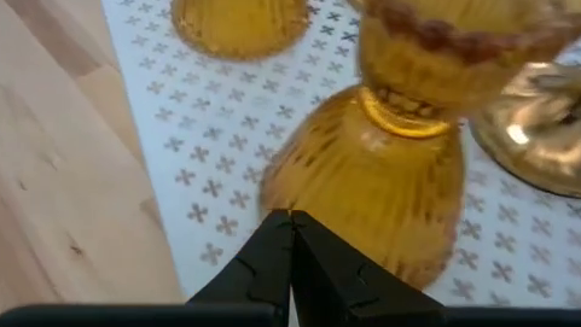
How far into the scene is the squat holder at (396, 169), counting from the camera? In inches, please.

4.4 inches.

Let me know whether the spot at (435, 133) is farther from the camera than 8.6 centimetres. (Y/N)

Y

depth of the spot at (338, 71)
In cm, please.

Around 17.6 centimetres.

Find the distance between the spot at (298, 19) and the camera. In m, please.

Maybe 0.181 metres.

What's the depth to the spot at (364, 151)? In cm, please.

Somewhere near 11.3 centimetres.

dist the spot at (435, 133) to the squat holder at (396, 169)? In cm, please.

Straight line: 1.4 centimetres.

